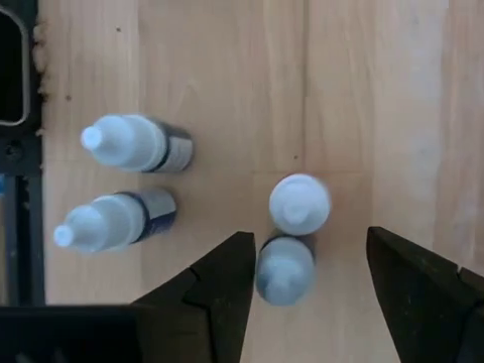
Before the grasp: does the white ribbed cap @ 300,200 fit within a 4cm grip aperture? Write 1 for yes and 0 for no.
1

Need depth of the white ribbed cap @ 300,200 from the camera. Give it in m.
About 0.082m from the camera.

